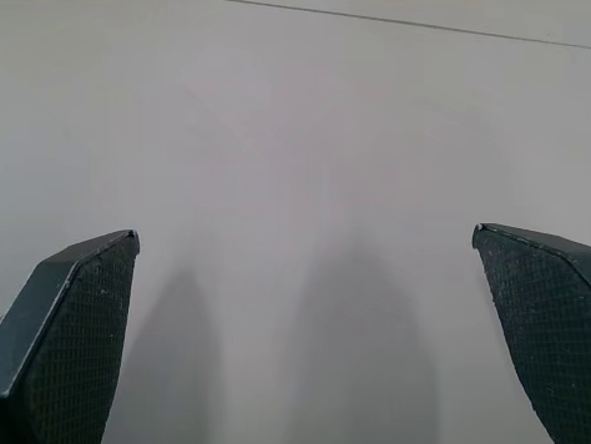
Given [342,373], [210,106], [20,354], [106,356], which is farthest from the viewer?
[210,106]

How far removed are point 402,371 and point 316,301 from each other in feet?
0.081

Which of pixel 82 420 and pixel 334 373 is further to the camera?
pixel 334 373

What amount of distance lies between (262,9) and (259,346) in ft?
0.586

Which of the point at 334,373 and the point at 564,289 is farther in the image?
the point at 334,373

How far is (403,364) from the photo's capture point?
0.359ft

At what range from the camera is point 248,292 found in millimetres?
118

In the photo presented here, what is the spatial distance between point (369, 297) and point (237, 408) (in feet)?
0.136

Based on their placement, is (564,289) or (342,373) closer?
(564,289)

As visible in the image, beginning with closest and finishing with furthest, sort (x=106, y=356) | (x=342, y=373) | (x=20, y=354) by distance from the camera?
(x=20, y=354) → (x=106, y=356) → (x=342, y=373)

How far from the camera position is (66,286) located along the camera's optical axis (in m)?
0.066

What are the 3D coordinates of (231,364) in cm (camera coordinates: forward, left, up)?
(10.5, 1.4, -3.1)

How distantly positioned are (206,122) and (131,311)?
75 mm

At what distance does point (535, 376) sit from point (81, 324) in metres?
0.072

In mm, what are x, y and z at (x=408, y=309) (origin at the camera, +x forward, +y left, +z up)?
(119, -27, -21)

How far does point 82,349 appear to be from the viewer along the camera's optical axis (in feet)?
0.227

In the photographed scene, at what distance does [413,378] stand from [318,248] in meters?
0.040

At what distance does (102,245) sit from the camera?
0.268 ft

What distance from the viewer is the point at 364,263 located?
5.04 inches

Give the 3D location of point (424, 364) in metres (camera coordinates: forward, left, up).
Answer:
(0.110, -0.028, -0.031)

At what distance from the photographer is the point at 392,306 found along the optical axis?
120 mm

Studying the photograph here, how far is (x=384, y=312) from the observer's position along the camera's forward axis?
0.387ft

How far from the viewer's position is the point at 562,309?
2.99 inches
